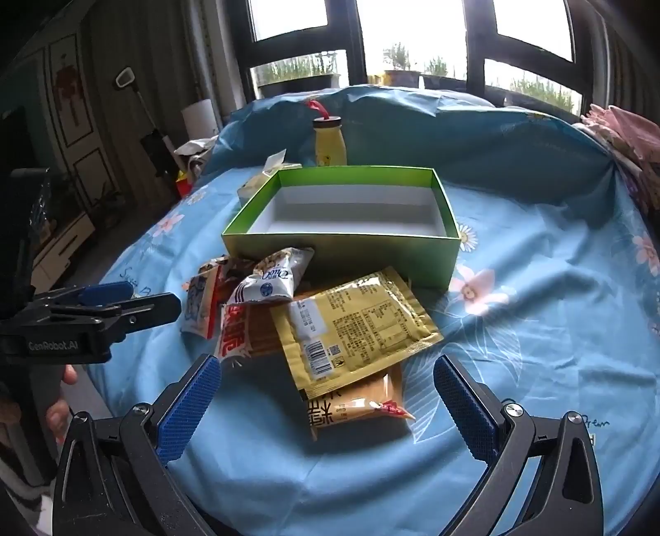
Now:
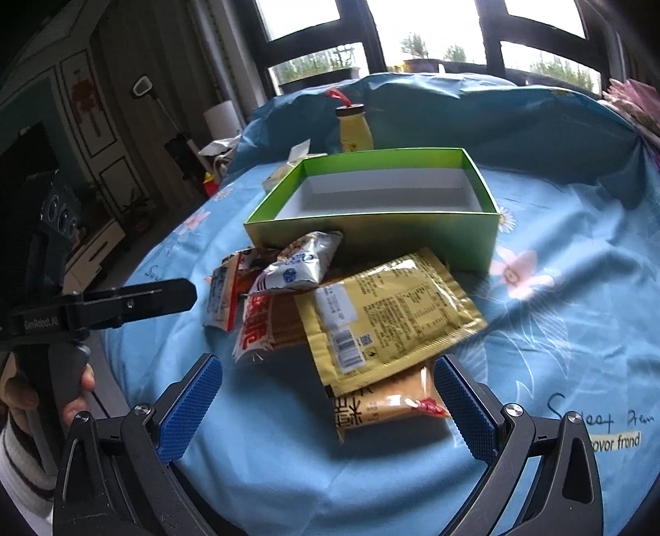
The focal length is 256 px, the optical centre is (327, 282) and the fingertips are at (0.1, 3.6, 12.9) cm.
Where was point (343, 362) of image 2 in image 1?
[315, 369]
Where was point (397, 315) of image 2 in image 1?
[362, 329]
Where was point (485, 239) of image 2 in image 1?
[446, 260]
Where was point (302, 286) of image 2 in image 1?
[278, 300]
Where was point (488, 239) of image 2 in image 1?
[449, 260]
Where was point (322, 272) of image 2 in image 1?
[295, 286]
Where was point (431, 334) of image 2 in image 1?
[392, 346]
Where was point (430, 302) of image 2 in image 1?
[392, 317]
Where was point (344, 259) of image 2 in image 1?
[314, 273]
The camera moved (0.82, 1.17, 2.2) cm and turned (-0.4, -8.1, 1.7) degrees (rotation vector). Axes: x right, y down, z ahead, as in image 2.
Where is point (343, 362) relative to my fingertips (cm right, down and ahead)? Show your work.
In image 1: (315, 369)
Lens distortion: too large to triangulate
Depth ~ 16.2 cm
Right of the camera ~ 1.0 cm
Down from the camera ~ 5.3 cm
Offset = (right, down, depth) - fingertips = (1.0, 5.3, 16.2) - (0.1, 3.6, 12.9) = (0.9, 1.7, 3.3) cm
Would the fingertips close on that exact spot? no
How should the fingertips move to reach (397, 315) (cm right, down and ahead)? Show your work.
In image 1: (362, 329)
Lens distortion: small
With the camera's turn undone = (362, 329) rotated by (0.4, 8.1, -1.7) degrees = (401, 327)
Shift in y = 327 - 315 = 12 px
Pixels from centre = 327 - 282 = 45 px
Depth = (focal length * move down - pixels from centre * move ahead) / shift = (256 * 1.17 - 45 * 2.2) / 12 = (299.52 - 99) / 12 = 200.52 / 12 = 16.7 cm
Right of the camera ~ 4.7 cm
Down from the camera ~ 2.3 cm
Offset = (right, down, depth) - fingertips = (4.7, 2.3, 16.7) - (0.1, 3.6, 12.9) = (4.6, -1.3, 3.8) cm
Would the fingertips close on that exact spot? no
